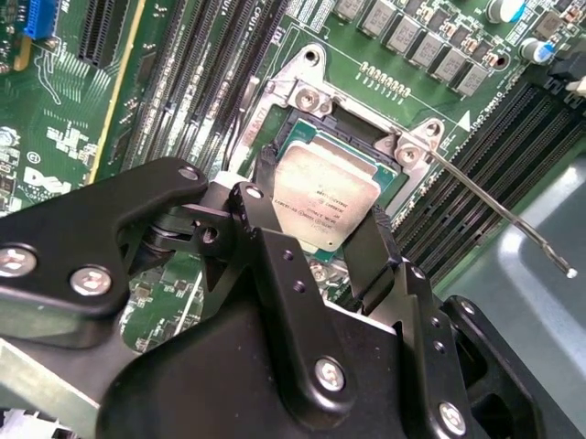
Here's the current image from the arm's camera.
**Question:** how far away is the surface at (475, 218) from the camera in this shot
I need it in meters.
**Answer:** 0.165 m.

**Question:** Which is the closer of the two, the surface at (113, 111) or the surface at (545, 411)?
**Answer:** The surface at (545, 411).

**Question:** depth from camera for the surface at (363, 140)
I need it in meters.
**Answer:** 0.146 m.

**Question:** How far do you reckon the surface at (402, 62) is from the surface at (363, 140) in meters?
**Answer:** 0.032 m.

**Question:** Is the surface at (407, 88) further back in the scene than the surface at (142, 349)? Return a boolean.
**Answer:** False

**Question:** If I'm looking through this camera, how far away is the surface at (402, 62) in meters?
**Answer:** 0.131 m.

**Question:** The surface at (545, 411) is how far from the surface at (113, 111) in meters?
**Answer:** 0.140 m.

